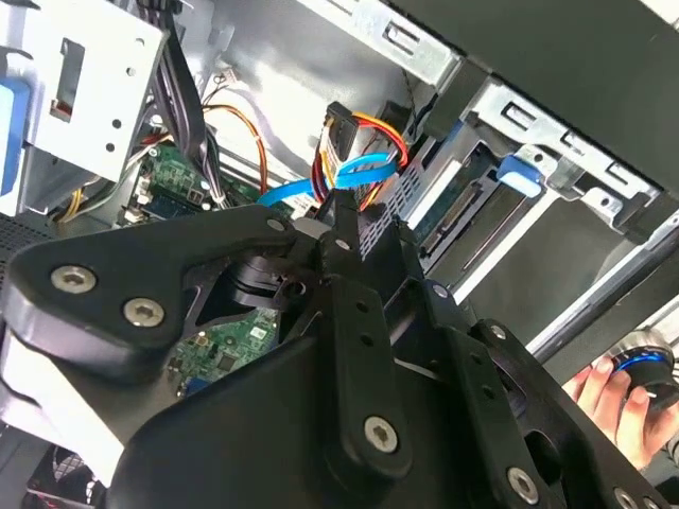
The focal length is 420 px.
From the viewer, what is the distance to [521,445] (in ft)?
0.243

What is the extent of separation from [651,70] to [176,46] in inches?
6.58

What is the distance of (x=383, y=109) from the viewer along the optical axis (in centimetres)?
28.1

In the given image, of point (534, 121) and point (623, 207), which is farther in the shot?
point (623, 207)

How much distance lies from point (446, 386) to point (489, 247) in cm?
11.0

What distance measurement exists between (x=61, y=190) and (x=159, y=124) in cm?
9.7

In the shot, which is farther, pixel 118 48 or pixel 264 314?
pixel 264 314

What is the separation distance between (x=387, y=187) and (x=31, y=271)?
0.198 metres

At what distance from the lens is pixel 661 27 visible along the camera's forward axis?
0.120m

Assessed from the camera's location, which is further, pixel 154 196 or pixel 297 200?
pixel 154 196

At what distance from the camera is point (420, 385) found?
0.086m

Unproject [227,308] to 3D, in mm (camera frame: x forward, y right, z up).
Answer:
(103, -27, -14)

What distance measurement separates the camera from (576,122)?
13.5 centimetres

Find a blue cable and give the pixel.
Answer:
(345, 175)

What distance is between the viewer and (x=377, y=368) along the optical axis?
0.247 ft

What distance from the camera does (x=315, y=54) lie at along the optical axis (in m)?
0.284

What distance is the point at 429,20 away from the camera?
0.397 ft

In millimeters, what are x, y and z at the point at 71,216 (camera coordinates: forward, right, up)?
(319, -203, 27)
